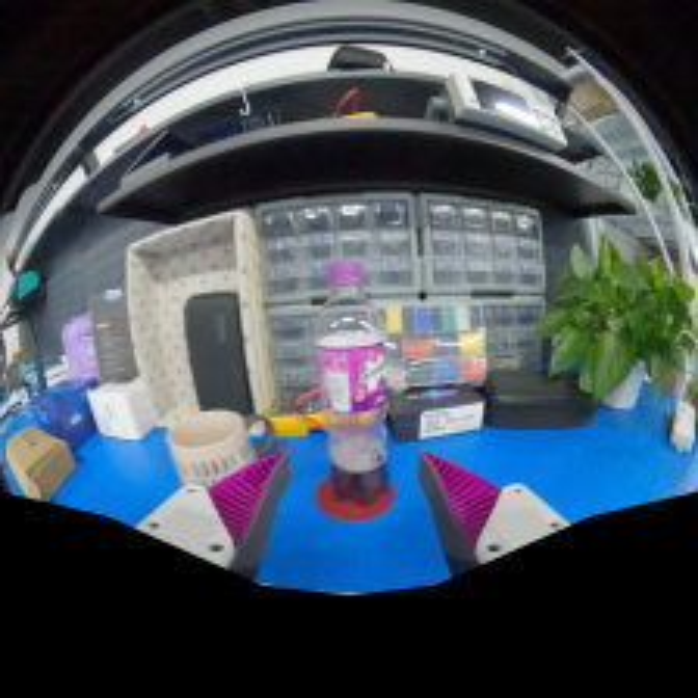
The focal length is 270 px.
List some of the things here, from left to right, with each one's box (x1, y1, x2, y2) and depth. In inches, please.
white box: [128, 209, 274, 427], 16.5 in
beige mug: [165, 411, 274, 486], 8.7 in
black rectangular case: [184, 293, 252, 414], 14.7 in
clear plastic drawer cabinet: [256, 193, 421, 305], 16.9 in
plastic bottle: [315, 262, 390, 505], 8.1 in
red round coaster: [315, 477, 396, 524], 9.8 in
colorful component organizer box: [380, 302, 486, 390], 16.5 in
black box: [390, 386, 486, 442], 14.1 in
clear plastic drawer cabinet: [418, 193, 545, 293], 17.0 in
black rectangular case: [483, 371, 595, 427], 13.4 in

